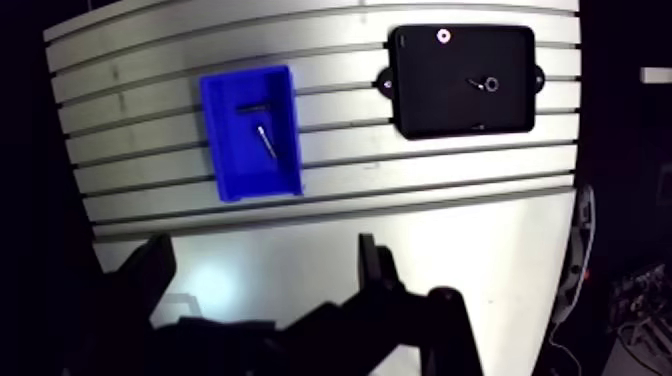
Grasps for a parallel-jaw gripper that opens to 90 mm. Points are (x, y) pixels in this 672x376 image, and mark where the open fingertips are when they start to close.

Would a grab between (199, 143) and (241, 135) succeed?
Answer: Yes

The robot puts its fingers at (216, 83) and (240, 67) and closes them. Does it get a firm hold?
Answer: No

